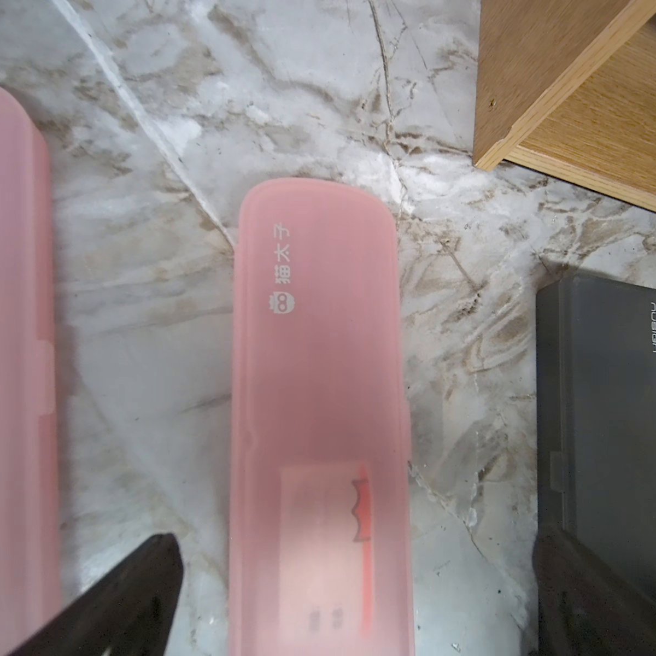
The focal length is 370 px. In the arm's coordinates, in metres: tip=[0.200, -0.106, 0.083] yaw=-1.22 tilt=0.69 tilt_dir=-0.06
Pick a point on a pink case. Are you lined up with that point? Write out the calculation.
Pink case: pixel (322, 433)
Where the gripper would land if lowered straight down: (313, 496)
Error right in the image: about 0.003 m
Error up in the image: about 0.023 m
Image right, in the arm's axes = (cos(yaw), sin(yaw)) = (cos(-1.22), sin(-1.22)) = (0.344, -0.939)
Image up, in the arm's axes = (-sin(yaw), cos(yaw)) = (0.939, 0.344)
Move = error right * image right + error up * image up = 0.003 * (0.344, -0.939) + 0.023 * (0.939, 0.344) = (0.023, 0.005) m
Target = tip + move = (0.200, -0.106) + (0.023, 0.005) = (0.223, -0.101) m
Distance to move = sqrt(0.023^2 + 0.005^2) = 0.024 m
Lined up (within 0.02 m)? 0.024 >= 0.02, so no
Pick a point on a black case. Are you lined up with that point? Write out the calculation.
Black case: pixel (606, 429)
Where the gripper would land if lowered straight down: (313, 496)
Error right in the image: about 0.148 m
Error up in the image: about 0.023 m
Image right, in the arm's axes = (cos(yaw), sin(yaw)) = (cos(-1.22), sin(-1.22)) = (0.344, -0.939)
Image up, in the arm's axes = (-sin(yaw), cos(yaw)) = (0.939, 0.344)
Move = error right * image right + error up * image up = 0.148 * (0.344, -0.939) + 0.023 * (0.939, 0.344) = (0.073, -0.131) m
Target = tip + move = (0.200, -0.106) + (0.073, -0.131) = (0.273, -0.237) m
Distance to move = sqrt(0.073^2 + (-0.131)^2) = 0.150 m
Lined up (within 0.02 m)? 0.150 >= 0.02, so no
